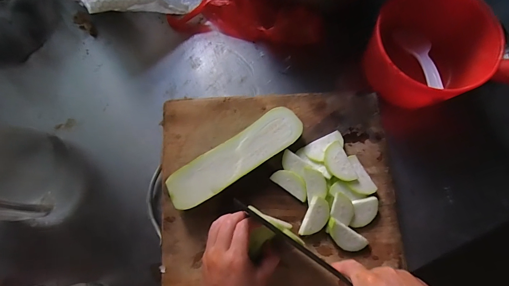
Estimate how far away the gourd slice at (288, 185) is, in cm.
44.4
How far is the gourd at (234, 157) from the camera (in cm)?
44.7
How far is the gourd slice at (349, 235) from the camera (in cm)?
42.4
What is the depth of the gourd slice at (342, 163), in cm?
44.1
